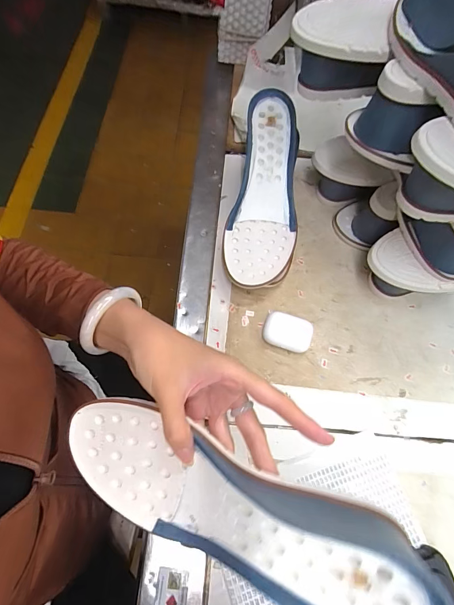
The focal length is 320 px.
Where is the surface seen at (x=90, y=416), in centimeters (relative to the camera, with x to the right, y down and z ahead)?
(-11.7, 9.7, 26.4)

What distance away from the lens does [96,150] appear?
1655mm

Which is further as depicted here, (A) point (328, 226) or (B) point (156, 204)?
(B) point (156, 204)

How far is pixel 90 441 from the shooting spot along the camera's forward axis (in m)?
0.265

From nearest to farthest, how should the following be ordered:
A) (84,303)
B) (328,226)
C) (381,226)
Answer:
1. (84,303)
2. (381,226)
3. (328,226)

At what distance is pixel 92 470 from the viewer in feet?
0.863

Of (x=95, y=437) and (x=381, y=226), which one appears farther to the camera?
(x=381, y=226)

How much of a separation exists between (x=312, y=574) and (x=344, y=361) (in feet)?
0.827

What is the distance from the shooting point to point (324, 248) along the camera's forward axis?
0.481m

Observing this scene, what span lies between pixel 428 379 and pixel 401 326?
0.235ft

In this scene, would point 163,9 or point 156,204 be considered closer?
point 156,204

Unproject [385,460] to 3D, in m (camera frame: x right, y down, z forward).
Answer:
(0.173, 0.174, 0.357)

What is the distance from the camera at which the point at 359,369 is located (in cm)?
40.6

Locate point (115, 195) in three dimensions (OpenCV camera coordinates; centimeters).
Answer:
(-54.2, -51.7, 154.8)

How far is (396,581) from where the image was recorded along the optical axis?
0.587ft

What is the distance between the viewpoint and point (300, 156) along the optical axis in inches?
21.96

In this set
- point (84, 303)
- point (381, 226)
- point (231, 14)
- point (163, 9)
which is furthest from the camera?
point (163, 9)

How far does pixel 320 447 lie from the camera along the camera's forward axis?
356 millimetres

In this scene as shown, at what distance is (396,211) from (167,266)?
1068mm

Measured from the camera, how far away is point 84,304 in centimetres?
29.3

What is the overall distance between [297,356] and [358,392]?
8.3cm

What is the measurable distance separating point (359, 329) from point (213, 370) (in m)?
0.258

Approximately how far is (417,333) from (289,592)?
1.122ft
